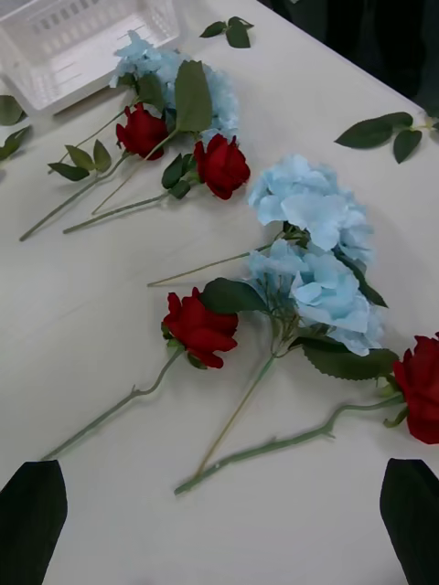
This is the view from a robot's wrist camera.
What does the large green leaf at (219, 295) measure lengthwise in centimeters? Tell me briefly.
Probably 6.2 cm.
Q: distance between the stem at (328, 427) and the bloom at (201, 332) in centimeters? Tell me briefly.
It comes to 15.9 cm.
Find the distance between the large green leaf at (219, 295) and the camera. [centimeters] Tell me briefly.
Somewhere near 37.1 cm.
